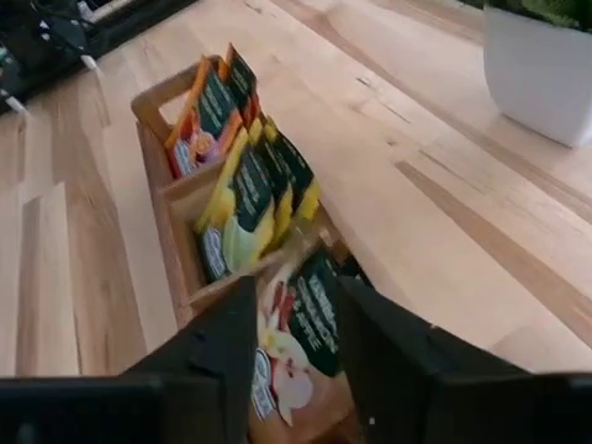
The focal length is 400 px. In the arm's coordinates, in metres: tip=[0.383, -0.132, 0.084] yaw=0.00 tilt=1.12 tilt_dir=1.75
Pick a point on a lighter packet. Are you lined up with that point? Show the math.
Lighter packet: at (296, 332)
Where the gripper would land if lowered straight down: (364, 394)
Error right in the image: about -0.014 m
Error up in the image: about 0.008 m
Image right, in the arm's axes = (cos(yaw), sin(yaw)) = (cos(0.00), sin(0.00)) = (1.000, 0.000)
Image up, in the arm's axes = (-sin(yaw), cos(yaw)) = (0.000, 1.000)
Move = error right * image right + error up * image up = -0.014 * (1.000, 0.000) + 0.008 * (0.000, 1.000) = (-0.014, 0.008) m
Goal = tip + move = (0.383, -0.132) + (-0.014, 0.008) = (0.369, -0.124) m
Distance to move = sqrt((-0.014)^2 + 0.008^2) = 0.016 m
Lined up (within 0.02 m)? 0.016 < 0.02, so yes
